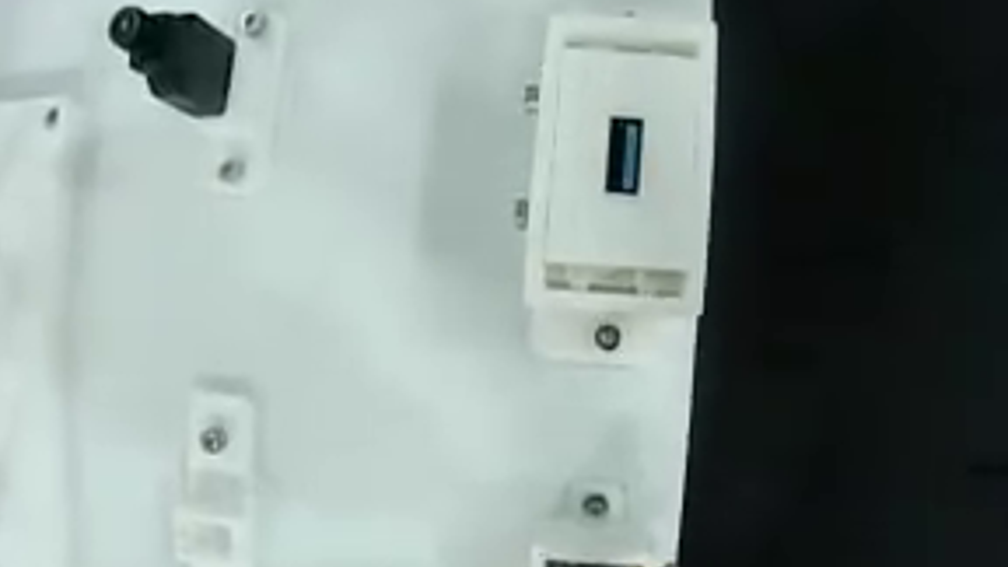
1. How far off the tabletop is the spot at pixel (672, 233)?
2.8 centimetres
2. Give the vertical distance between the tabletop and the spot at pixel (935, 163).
0.0 centimetres
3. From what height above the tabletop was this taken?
14.3 centimetres
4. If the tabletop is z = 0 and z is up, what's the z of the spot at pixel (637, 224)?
2.7 centimetres
